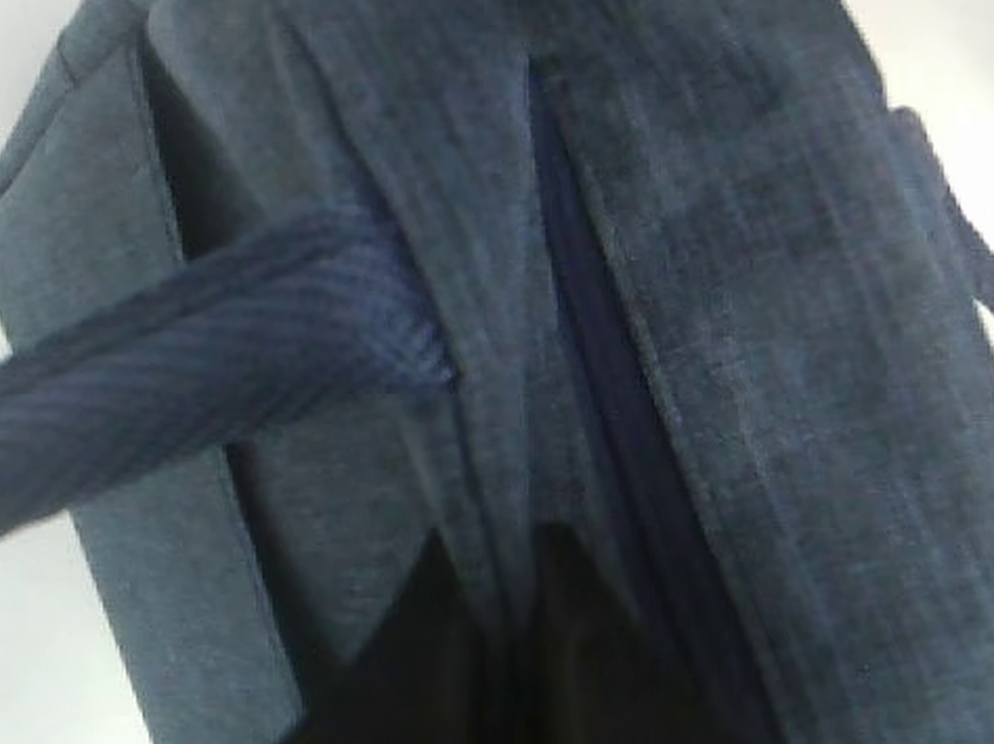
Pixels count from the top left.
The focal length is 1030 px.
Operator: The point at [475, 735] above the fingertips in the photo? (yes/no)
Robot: No
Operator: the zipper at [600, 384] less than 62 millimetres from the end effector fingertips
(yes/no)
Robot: Yes
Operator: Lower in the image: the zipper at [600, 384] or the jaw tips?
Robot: The jaw tips
